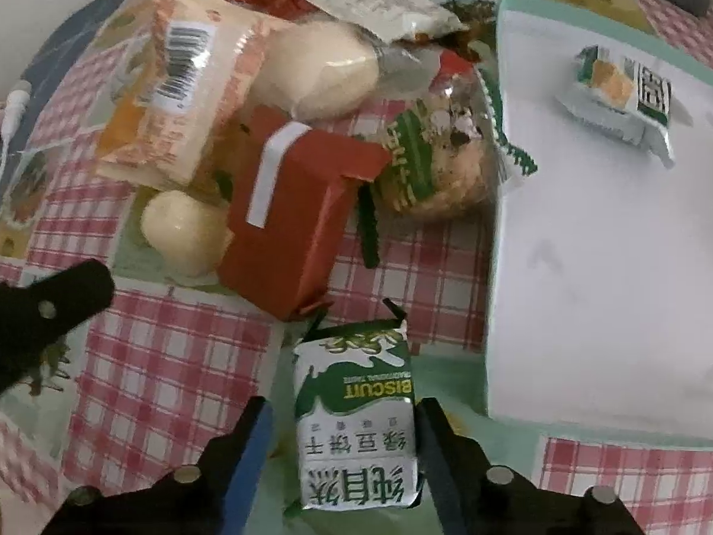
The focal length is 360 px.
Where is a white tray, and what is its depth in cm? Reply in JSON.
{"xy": [628, 276], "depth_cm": 12.4}
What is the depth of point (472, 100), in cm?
11.5
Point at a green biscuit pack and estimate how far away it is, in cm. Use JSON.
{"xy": [355, 424], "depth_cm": 11.5}
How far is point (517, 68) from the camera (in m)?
0.154
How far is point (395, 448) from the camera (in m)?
0.112
